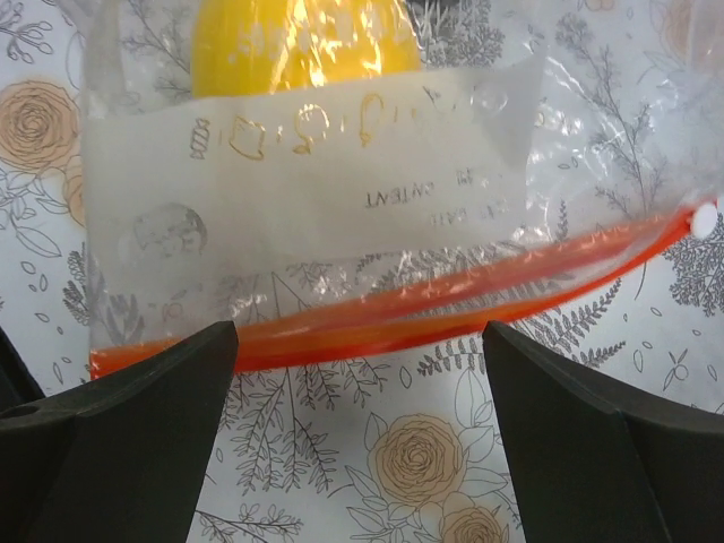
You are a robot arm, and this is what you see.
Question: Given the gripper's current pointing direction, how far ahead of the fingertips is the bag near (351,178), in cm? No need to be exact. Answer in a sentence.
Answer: Looking down the gripper's axis, the fingertips are behind the bag near (351,178) by 6 cm.

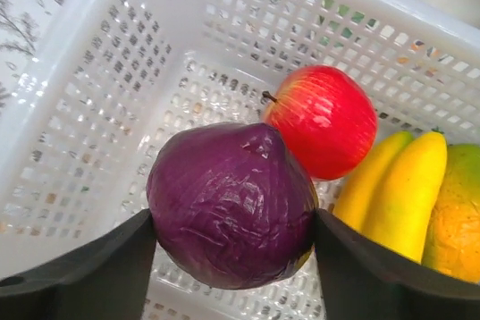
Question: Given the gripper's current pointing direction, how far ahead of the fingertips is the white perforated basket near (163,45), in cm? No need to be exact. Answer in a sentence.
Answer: Looking down the gripper's axis, the fingertips are behind the white perforated basket near (163,45) by 16 cm.

